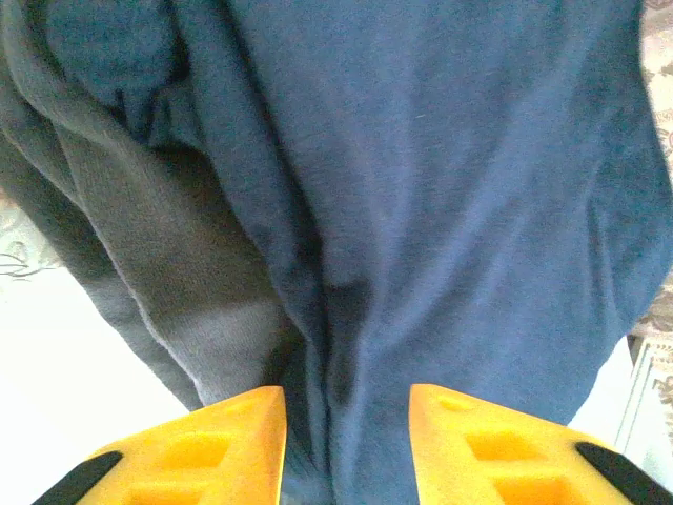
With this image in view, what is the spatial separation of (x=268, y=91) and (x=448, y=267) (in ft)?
0.260

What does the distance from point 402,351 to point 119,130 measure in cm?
9.4

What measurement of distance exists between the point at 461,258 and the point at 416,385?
6.0cm

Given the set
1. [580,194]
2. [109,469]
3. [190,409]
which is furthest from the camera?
[580,194]

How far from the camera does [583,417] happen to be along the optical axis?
38.3 centimetres

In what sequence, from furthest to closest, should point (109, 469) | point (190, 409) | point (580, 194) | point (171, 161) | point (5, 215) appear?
point (580, 194), point (190, 409), point (5, 215), point (171, 161), point (109, 469)

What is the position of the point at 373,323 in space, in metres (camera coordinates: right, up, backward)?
(0.008, -0.017, -0.101)

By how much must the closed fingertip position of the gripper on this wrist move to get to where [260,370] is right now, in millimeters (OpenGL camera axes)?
(-24, 2, -20)

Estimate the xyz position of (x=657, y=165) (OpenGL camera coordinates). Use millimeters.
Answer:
(169, 46, -215)

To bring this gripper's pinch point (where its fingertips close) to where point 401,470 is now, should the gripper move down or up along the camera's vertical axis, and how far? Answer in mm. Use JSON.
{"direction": "down", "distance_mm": 30}

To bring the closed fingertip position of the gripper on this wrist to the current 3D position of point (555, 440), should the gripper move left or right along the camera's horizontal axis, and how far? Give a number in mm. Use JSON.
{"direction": "right", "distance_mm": 32}

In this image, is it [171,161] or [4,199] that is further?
[4,199]

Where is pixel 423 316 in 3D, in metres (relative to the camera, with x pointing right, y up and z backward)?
(0.026, -0.020, -0.127)

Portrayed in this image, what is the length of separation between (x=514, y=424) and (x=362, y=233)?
4.9 centimetres

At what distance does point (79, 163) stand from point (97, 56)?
0.026 m

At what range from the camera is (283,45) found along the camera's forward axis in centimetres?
8.2

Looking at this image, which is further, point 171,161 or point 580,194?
point 580,194

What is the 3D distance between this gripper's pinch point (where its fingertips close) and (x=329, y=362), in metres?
0.012

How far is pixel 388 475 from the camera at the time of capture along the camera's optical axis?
0.118m

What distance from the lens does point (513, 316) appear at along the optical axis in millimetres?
155

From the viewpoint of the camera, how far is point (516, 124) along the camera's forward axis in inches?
5.85

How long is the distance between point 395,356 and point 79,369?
0.323ft

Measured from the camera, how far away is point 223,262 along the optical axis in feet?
0.340

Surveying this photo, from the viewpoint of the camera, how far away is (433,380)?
12.9 centimetres

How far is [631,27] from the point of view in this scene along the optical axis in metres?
0.198

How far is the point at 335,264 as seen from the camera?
95mm

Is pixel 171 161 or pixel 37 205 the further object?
pixel 37 205
